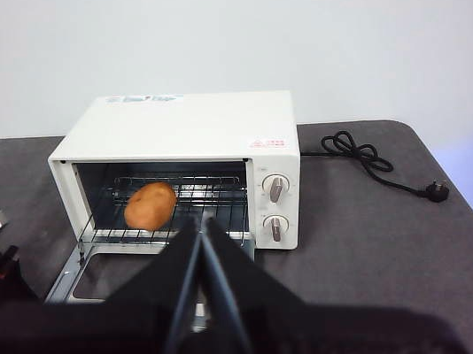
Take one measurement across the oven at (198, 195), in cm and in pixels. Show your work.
Real span: about 36.3 cm
Edges: (62, 200), (300, 192)
Apparent span = sqrt((300 - 62)^2 + (200 - 192)^2) = 238 px
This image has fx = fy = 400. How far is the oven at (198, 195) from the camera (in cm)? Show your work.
Distance from the camera = focal length * real span / apparent span = 400 * 36.3 / 238 = 61.0 cm
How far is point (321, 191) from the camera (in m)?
0.783
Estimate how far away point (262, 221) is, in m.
0.603
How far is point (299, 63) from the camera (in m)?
0.930
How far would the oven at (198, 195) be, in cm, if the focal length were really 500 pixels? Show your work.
Distance from the camera = focal length * real span / apparent span = 500 * 36.3 / 238 = 76.3 cm
